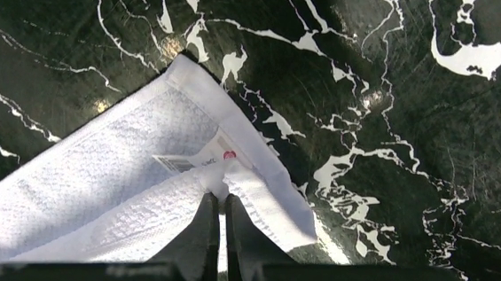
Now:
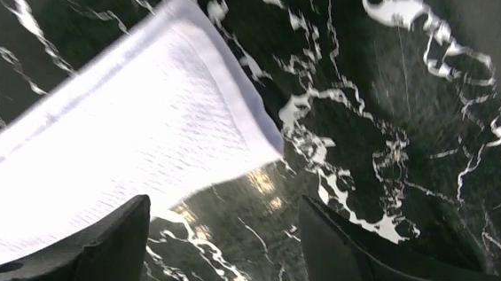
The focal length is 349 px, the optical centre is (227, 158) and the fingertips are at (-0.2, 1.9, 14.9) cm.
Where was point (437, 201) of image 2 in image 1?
[493, 252]
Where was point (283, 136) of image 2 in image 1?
[317, 197]
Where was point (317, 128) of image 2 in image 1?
[358, 187]
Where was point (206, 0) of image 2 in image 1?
[220, 50]
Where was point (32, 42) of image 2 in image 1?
out of view
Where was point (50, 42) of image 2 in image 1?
[10, 99]
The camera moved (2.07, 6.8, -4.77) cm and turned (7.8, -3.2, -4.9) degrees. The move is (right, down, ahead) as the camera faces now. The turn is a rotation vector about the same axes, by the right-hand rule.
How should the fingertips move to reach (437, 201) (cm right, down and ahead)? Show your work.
Same point in image 1: (493, 252)
Lens distortion: small
Corrected for the turn = (493, 252) rotated by (-7.8, 3.2, 4.9) degrees = (529, 337)
Shift in y = 337 - 201 = 136 px
Pixels from centre = 337 - 158 = 179 px
Depth = (focal length × move down - pixels from centre × move ahead) / shift = (349 × 6.8 - 179 × (-4.77)) / 136 = (2373.2 - (-853.83)) / 136 = 3227.03 / 136 = 23.7 cm
Right of the camera ≈ 14.5 cm
Down from the camera ≈ 3.0 cm
From the fingertips = (right, down, depth) - fingertips = (14.5, 3.0, 23.7) - (-0.2, 1.9, 14.9) = (14.7, 1.1, 8.8) cm
Is that point where the fingertips would close? no
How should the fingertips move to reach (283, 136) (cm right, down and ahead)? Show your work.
Same point in image 1: (317, 197)
Lens distortion: small
Corrected for the turn = (317, 197) rotated by (-7.8, 3.2, 4.9) degrees = (335, 256)
Shift in y = 256 - 136 = 120 px
Pixels from centre = 256 - 158 = 98 px
Depth = (focal length × move down - pixels from centre × move ahead) / shift = (349 × 6.8 - 98 × (-4.77)) / 120 = (2373.2 - (-467.46)) / 120 = 2840.66 / 120 = 23.7 cm
Right of the camera = (x - centre x) × depth / focal length = (283 - 227) × 23.7 / 349 = 3.8 cm
Down from the camera = (y - centre y) × depth / focal length = (136 - 158) × 23.7 / 349 = -1.5 cm
From the fingertips = (right, down, depth) - fingertips = (3.8, -1.5, 23.7) - (-0.2, 1.9, 14.9) = (4.0, -3.4, 8.8) cm
Is that point where the fingertips would close? no
